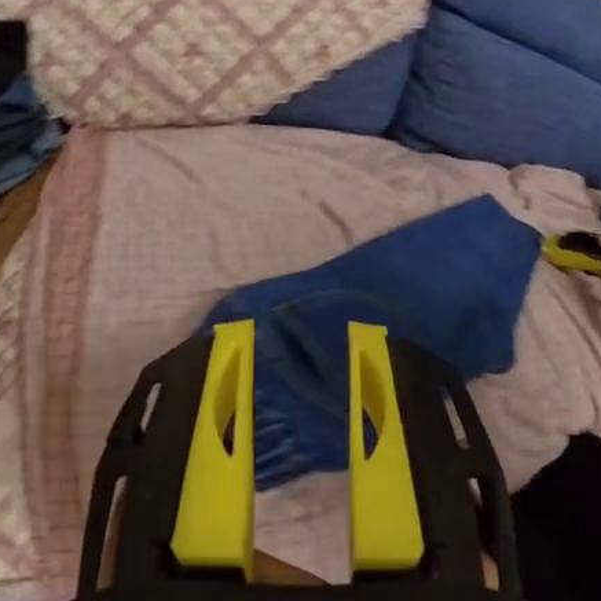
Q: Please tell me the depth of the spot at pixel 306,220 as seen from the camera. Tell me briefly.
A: About 0.813 m.
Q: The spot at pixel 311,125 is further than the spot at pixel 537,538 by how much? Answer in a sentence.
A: The gap is 0.607 m.
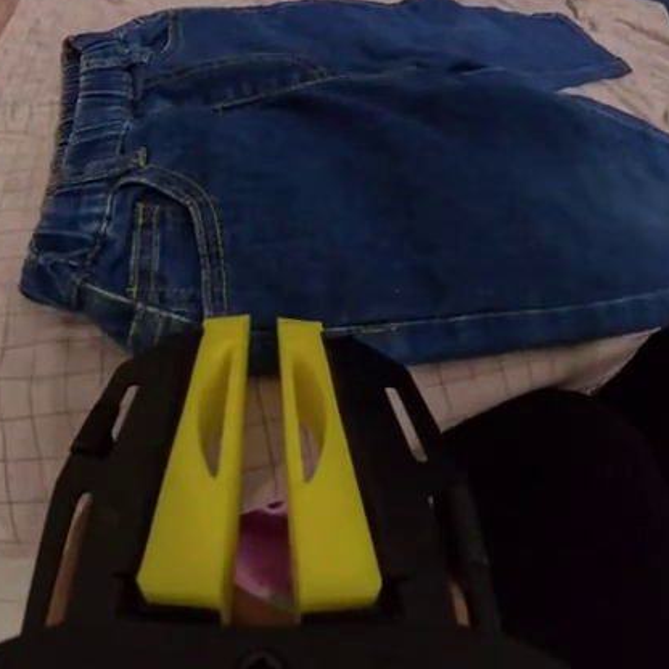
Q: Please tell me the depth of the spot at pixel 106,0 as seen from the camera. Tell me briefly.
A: About 0.590 m.
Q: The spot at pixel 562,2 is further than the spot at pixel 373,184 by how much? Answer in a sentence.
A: The gap is 0.576 m.
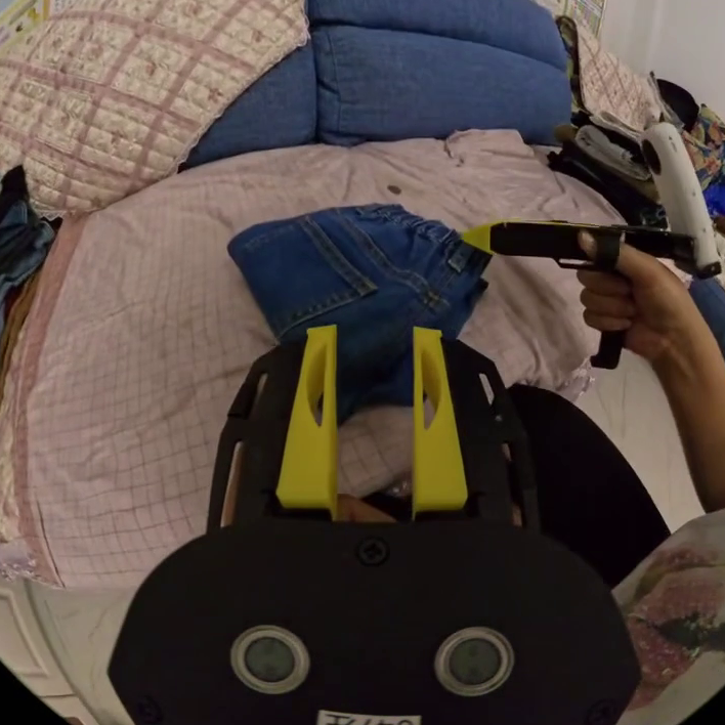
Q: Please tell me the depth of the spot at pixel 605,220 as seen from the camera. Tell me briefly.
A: About 0.700 m.
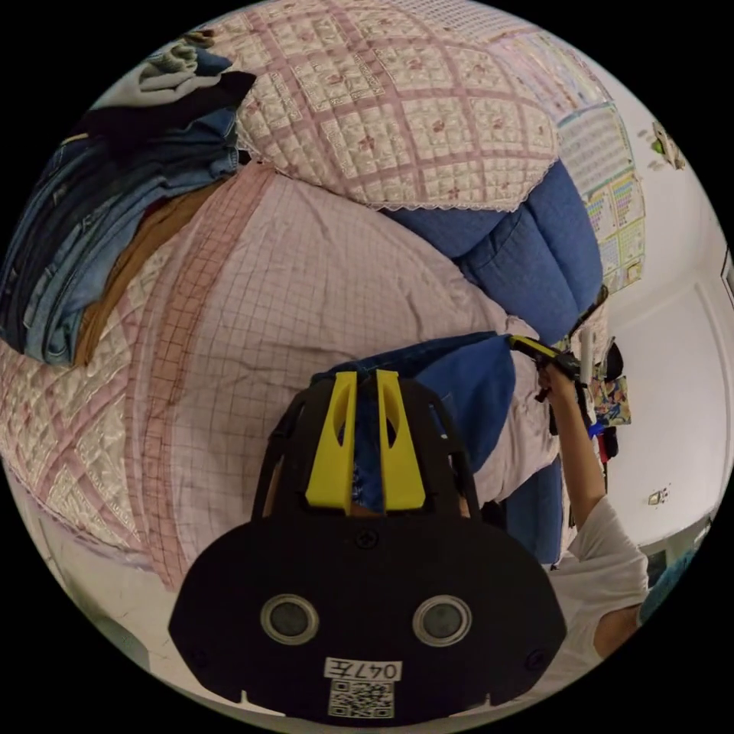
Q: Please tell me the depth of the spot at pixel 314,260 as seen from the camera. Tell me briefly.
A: About 0.454 m.
